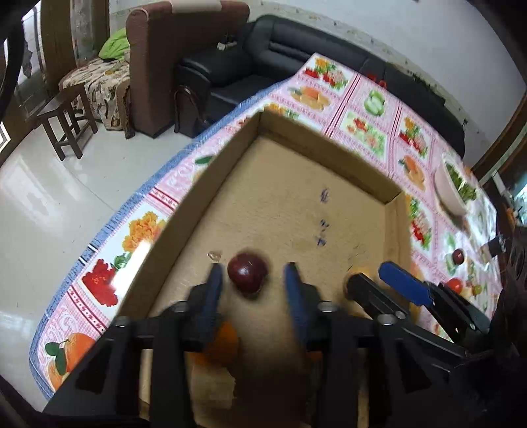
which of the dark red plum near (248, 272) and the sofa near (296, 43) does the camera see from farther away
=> The sofa
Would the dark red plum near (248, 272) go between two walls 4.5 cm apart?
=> Yep
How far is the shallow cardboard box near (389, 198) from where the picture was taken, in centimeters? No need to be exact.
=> 22 cm
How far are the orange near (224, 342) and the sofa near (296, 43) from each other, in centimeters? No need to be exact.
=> 152 cm
